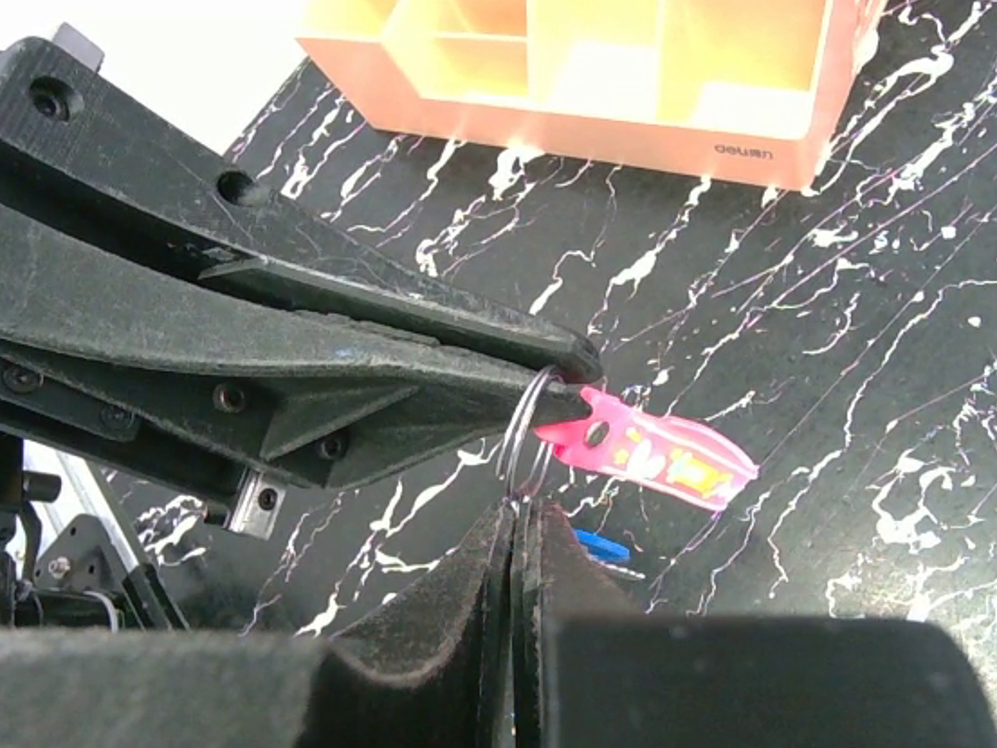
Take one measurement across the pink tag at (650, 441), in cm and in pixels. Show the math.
Actual size ≈ 1.6 cm
Endpoints: (637, 482), (658, 417)
Apparent size = √((658 - 637)² + (482 - 417)²) = 68 px
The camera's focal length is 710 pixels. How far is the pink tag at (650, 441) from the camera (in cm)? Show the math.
Distance = focal length · actual size / apparent size = 710 · 1.6 / 68 = 16.7 cm
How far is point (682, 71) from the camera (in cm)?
38.4
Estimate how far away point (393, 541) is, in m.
0.403
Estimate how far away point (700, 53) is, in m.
0.389
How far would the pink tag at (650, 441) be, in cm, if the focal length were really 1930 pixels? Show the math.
Distance = focal length · actual size / apparent size = 1930 · 1.6 / 68 = 45.4 cm
